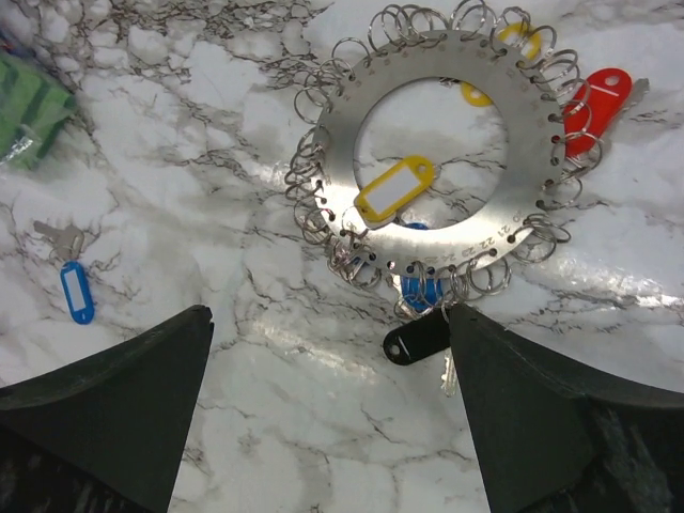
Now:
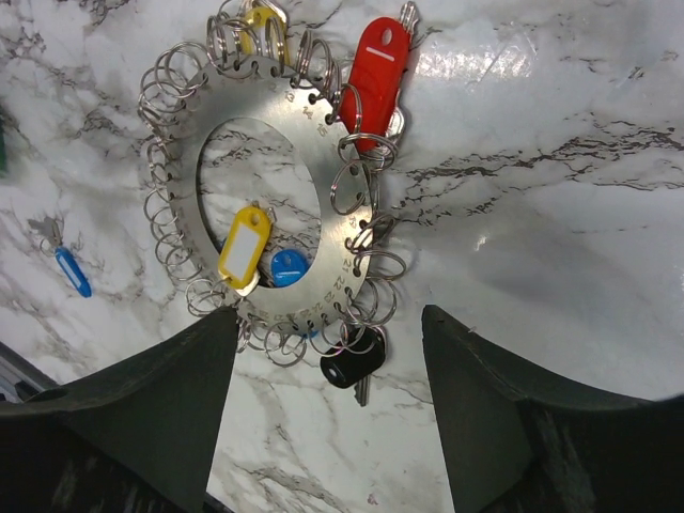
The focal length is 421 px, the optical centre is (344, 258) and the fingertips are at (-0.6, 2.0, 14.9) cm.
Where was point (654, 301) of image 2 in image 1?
out of view
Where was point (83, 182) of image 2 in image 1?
[161, 206]
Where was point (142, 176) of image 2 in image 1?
[254, 221]
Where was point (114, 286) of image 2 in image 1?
[138, 320]
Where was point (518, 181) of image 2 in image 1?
[641, 316]
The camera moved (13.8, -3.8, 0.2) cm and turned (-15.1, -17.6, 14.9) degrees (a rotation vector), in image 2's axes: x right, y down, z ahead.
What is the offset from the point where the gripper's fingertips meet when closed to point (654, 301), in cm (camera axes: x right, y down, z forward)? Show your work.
Same point in image 1: out of view, so can't triangulate
Estimated depth ≈ 13.5 cm
Right of the camera ≈ 10.1 cm
Down from the camera ≈ 1.4 cm
Offset = (right, down, depth) − fingertips = (10.1, 1.4, 13.5) − (-0.6, 2.0, 14.9) = (10.7, -0.6, -1.4) cm
Between the fingers? no
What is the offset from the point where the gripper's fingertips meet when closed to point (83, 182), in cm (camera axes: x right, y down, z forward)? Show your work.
Same point in image 1: (161, 206)
Lens distortion: small
Corrected for the turn = (161, 206) rotated by (15.1, 17.6, -14.9) degrees = (273, 129)
Shift in x = 273 − 83 = 190 px
Pixels from centre = 273 − 344 = -71 px
Depth = (focal length × move right − pixels from centre × move ahead) ÷ shift = (421 × 13.8 − (-71) × 0.2) ÷ 190 = (5809.8 − (-14.2)) ÷ 190 = 5824 ÷ 190 = 30.7 cm
Right of the camera ≈ -19.3 cm
Down from the camera ≈ -5.6 cm
Offset = (right, down, depth) − fingertips = (-19.3, -5.6, 30.7) − (-0.6, 2.0, 14.9) = (-18.7, -7.6, 15.8) cm
Between the fingers? no
